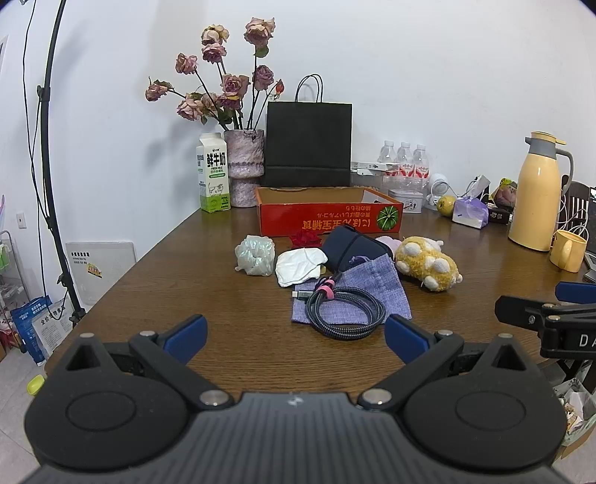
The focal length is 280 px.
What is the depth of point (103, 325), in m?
0.277
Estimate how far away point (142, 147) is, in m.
0.857
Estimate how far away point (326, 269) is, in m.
0.421
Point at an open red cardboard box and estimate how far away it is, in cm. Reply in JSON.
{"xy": [328, 220], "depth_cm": 58.1}
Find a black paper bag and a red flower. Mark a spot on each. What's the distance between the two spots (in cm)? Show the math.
Black paper bag: pixel (308, 145), depth ~ 77.5 cm
Red flower: pixel (306, 238), depth ~ 49.4 cm
Gap in the image plane ~ 28.4 cm
Depth gap = 77.5 - 49.4 = 28.1 cm
Distance = sqrt(gap in the image plane**2 + depth gap**2) = sqrt(28.4**2 + 28.1**2) = 40.0 cm
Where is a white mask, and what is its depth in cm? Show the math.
Location: (300, 266)
Opposite edges: (274, 272), (327, 259)
Size in the image = sqrt((327 - 274)**2 + (272 - 259)**2) = 55 px
Physical size ~ 7.9 cm
Depth = focal length * physical size / size in the image = 280 * 7.9 / 55 = 40.2 cm
